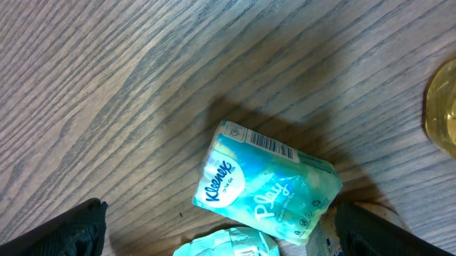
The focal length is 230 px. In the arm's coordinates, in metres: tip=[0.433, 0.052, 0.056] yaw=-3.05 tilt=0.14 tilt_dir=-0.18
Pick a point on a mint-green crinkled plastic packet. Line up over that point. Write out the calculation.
Mint-green crinkled plastic packet: at (268, 185)
Where the gripper would land: (234, 167)
Error right in the picture ≈ 0.019 m
Error up in the picture ≈ -0.010 m
Picture right, in the arm's axes = (cos(yaw), sin(yaw)) = (cos(-3.05), sin(-3.05)) = (-0.996, -0.091)
Picture up, in the arm's axes = (-sin(yaw), cos(yaw)) = (0.091, -0.996)
Move = error right * picture right + error up * picture up = 0.019 * (-0.996, -0.091) + (-0.010) * (0.091, -0.996) = (-0.020, 0.008) m
Target = tip + move = (0.433, 0.052) + (-0.020, 0.008) = (0.413, 0.060) m
Distance to move = sqrt((-0.020)^2 + 0.008^2) = 0.022 m
Already lined up (within 0.02 m)? 0.022 >= 0.02, so no
